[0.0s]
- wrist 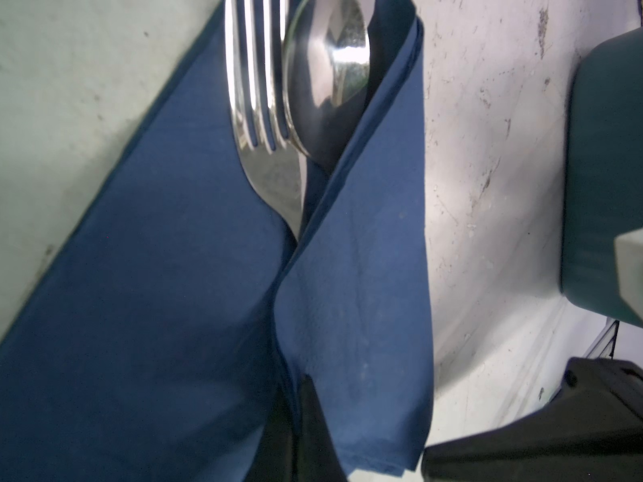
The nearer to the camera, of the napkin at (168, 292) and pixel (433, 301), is the napkin at (168, 292).
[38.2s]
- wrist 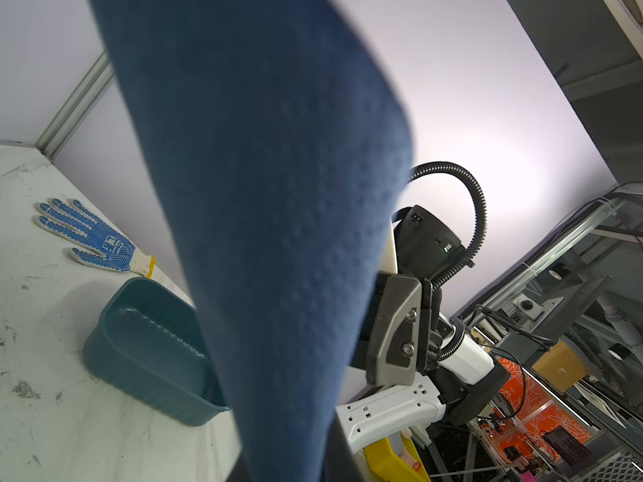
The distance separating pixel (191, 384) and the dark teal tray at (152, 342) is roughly 9.9 centimeters.
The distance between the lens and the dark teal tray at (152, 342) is 45.7 centimeters.
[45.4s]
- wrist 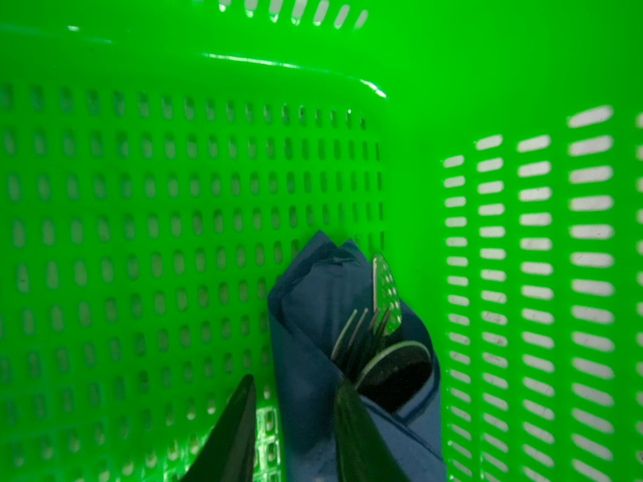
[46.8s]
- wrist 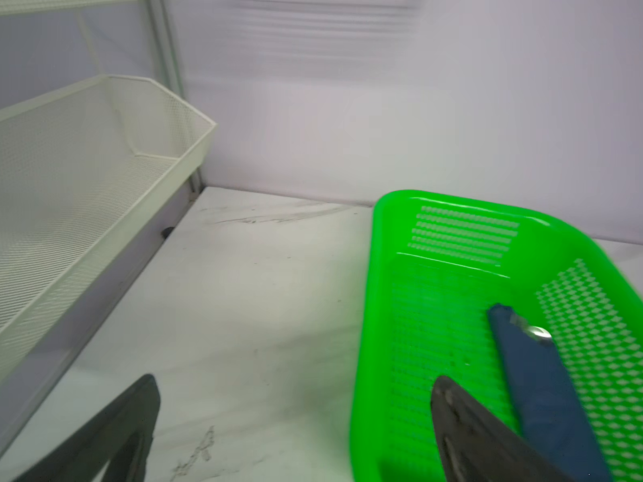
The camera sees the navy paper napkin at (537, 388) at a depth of 31.1 centimeters.
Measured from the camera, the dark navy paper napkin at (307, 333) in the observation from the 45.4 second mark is 10.1 centimeters away.
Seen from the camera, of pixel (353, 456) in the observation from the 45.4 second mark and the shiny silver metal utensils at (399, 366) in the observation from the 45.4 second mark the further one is the shiny silver metal utensils at (399, 366) in the observation from the 45.4 second mark.
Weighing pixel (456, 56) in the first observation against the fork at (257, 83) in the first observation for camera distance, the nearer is the fork at (257, 83) in the first observation.
